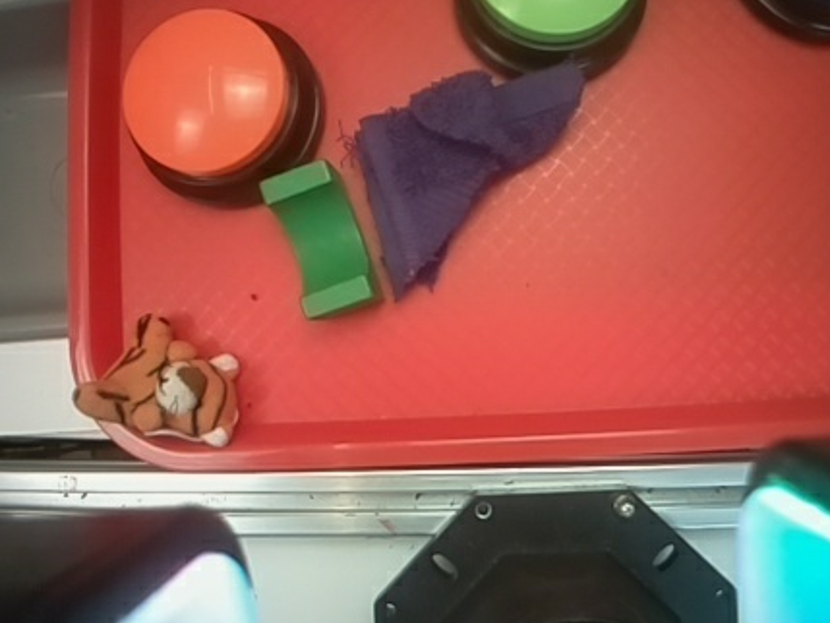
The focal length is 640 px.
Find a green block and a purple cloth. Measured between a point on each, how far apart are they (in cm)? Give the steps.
Green block: at (324, 237), depth ~ 27.1 cm
Purple cloth: at (451, 163), depth ~ 26.8 cm
Gap across the image ~ 6.3 cm
Depth gap = 27.1 - 26.8 = 0.3 cm
Distance = sqrt(gap across the image**2 + depth gap**2) = sqrt(6.3**2 + 0.3**2) = 6.3 cm
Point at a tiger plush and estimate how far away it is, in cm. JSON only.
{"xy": [161, 391], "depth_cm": 25.8}
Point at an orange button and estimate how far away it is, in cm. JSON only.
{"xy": [213, 97], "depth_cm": 25.1}
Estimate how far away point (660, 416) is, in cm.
27.9
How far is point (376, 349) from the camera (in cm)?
28.3
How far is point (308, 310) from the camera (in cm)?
25.5
